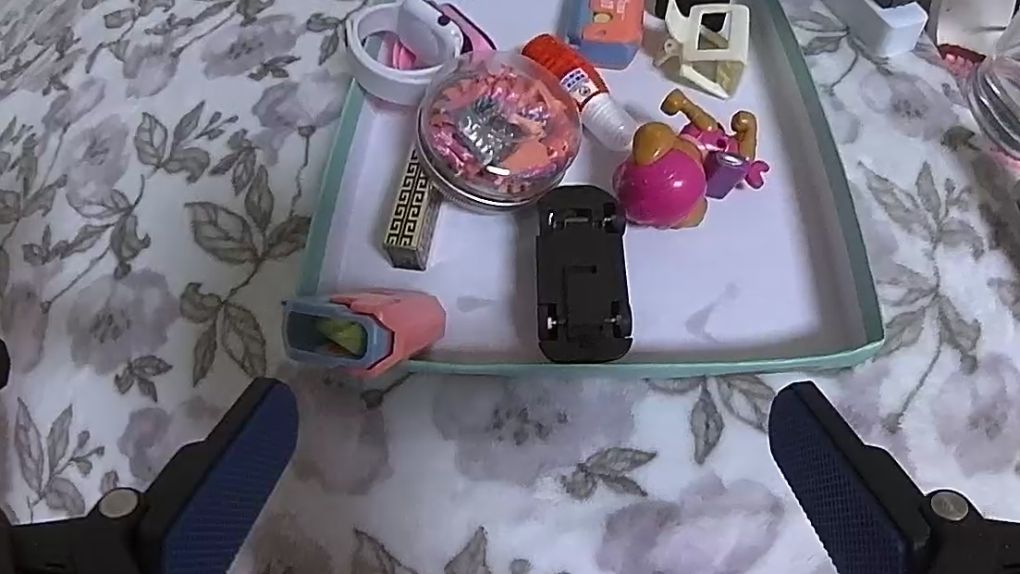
**Question:** In a per-half count of items, which half's total, right or left, does the cream clip at <708, 50> add to?
**Answer:** Right

**Question:** To keep the part of the teal-rimmed tray at <824, 138> in the shot while discarding one half, left or right, which half goes?
**Answer:** Left

**Question:** After an up-down flip of the picture, where would the cream clip at <708, 50> sit relative to the white watch at <399, 45>: right or left?
**Answer:** Right

**Question:** If every pixel's x is replaced by image width minus x, does the black toy car at <581, 276> then sit to the left or right of the white watch at <399, 45>?
**Answer:** Left

